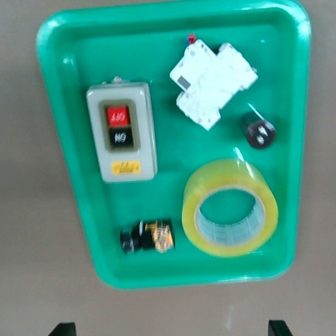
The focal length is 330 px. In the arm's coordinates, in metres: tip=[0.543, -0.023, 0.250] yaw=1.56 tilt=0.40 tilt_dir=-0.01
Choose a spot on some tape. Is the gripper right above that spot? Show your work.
Tape: pixel (231, 207)
Spot straight below the gripper: (184, 156)
Gap right in the picture ≈ 0.059 m
Gap up in the picture ≈ -0.069 m
Picture right, in the arm's axes = (cos(yaw), sin(yaw)) = (cos(1.56), sin(1.56)) = (0.011, 1.000)
Picture up, in the arm's axes = (-sin(yaw), cos(yaw)) = (-1.000, 0.011)
Move = gap right × picture right + gap up × picture up = 0.059 × (0.011, 1.000) + (-0.069) × (-1.000, 0.011) = (0.070, 0.058) m
Goal = tip + move = (0.543, -0.023) + (0.070, 0.058) = (0.613, 0.035) m
Length of the move = √(0.070² + 0.058²) = 0.091 m
Lined up (within 0.02 m)? 0.091 ≥ 0.02, so no
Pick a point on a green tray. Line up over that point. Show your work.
Green tray: pixel (175, 197)
Spot straight below the gripper: (184, 156)
Gap right in the picture ≈ -0.013 m
Gap up in the picture ≈ -0.053 m
Picture right, in the arm's axes = (cos(yaw), sin(yaw)) = (cos(1.56), sin(1.56)) = (0.011, 1.000)
Picture up, in the arm's axes = (-sin(yaw), cos(yaw)) = (-1.000, 0.011)
Move = gap right × picture right + gap up × picture up = -0.013 × (0.011, 1.000) + (-0.053) × (-1.000, 0.011) = (0.053, -0.014) m
Goal = tip + move = (0.543, -0.023) + (0.053, -0.014) = (0.596, -0.037) m
Length of the move = √(0.053² + (-0.014)²) = 0.055 m
Lined up before moving (within 0.02 m)? 0.055 ≥ 0.02, so no
